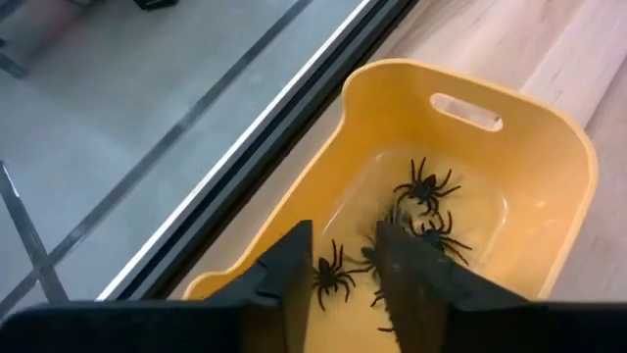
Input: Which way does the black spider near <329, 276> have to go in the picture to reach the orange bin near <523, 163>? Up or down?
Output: Up.
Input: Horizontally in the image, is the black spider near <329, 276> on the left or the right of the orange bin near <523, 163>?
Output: Left.
